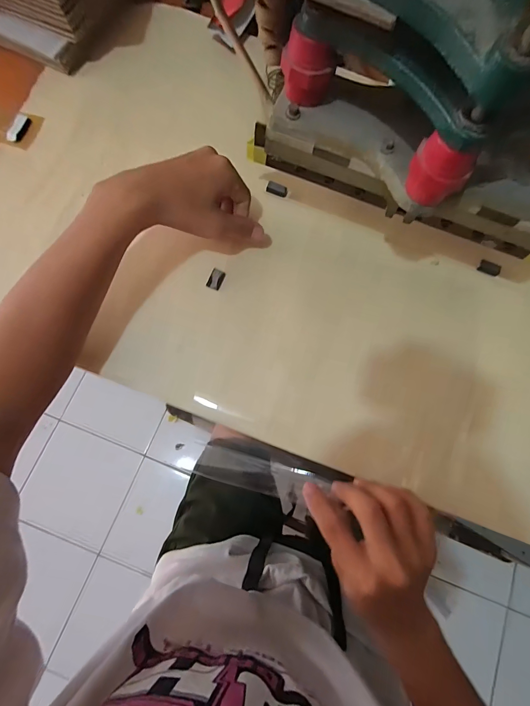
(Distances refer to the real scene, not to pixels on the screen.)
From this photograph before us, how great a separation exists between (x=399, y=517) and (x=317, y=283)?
9.42 inches

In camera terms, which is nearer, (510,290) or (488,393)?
(488,393)

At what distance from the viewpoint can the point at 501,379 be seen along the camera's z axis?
0.357m

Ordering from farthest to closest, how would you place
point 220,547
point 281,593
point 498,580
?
1. point 498,580
2. point 220,547
3. point 281,593

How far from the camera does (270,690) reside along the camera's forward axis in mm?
259

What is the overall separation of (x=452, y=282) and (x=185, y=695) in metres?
0.438

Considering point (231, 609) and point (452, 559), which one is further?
point (452, 559)

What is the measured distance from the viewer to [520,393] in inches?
13.88

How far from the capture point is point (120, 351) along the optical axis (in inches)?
13.81

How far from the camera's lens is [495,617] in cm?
113.2

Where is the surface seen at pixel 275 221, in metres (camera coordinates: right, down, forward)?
(0.012, -0.154, 0.398)

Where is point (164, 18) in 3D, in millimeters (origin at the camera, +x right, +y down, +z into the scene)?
(-132, -441, 448)

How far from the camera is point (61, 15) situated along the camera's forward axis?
0.382 m

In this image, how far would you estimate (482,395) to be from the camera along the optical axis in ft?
1.155

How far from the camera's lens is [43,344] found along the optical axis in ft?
0.962

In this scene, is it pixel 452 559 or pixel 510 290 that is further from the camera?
pixel 452 559

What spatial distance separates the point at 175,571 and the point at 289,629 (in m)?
0.212

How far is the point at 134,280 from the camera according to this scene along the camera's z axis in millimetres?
357

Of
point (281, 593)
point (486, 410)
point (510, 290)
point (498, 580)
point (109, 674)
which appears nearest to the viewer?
point (109, 674)

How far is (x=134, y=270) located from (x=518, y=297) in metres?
0.427

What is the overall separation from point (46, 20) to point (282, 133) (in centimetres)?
35.9

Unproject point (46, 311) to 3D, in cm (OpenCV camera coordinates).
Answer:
(-18.0, -3.4, 28.0)

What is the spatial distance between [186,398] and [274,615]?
0.272 m
